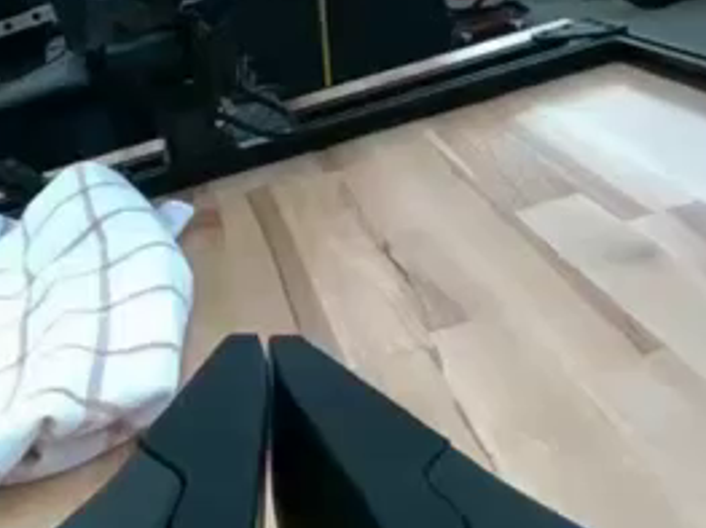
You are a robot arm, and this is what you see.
Question: Check if pixel (248,132) is closer to camera than pixel (693,229).
Answer: no

Question: Check if pixel (291,264) is closer to camera than pixel (632,49).
Answer: yes

Question: Check if pixel (699,28) is closer to camera than pixel (124,306).
Answer: no

